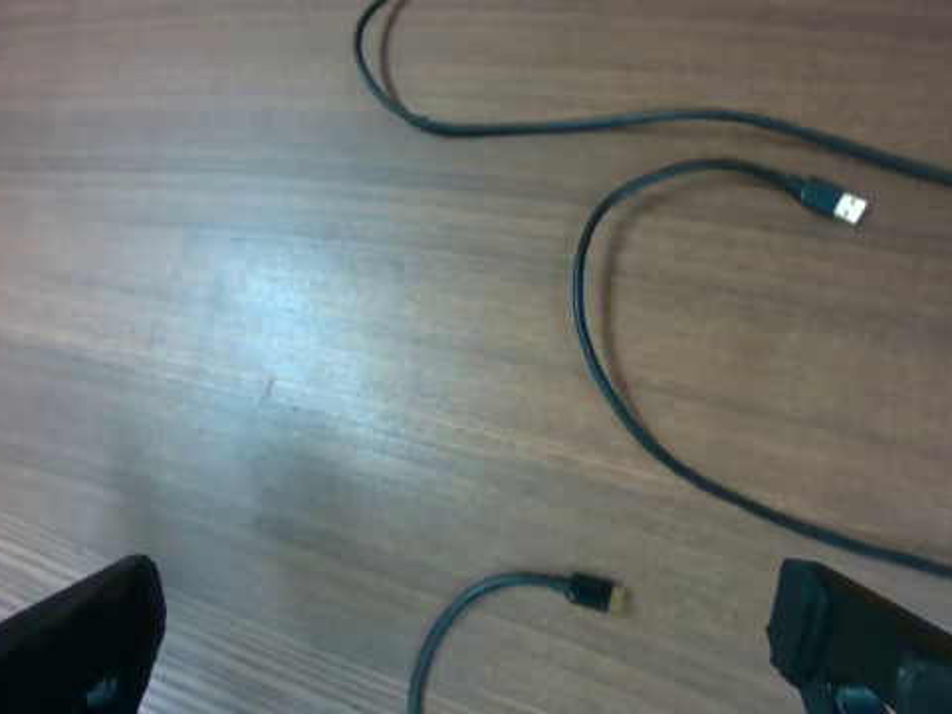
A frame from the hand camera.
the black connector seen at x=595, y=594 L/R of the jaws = right
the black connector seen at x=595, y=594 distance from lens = 32.0 centimeters
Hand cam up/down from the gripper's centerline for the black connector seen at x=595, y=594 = down
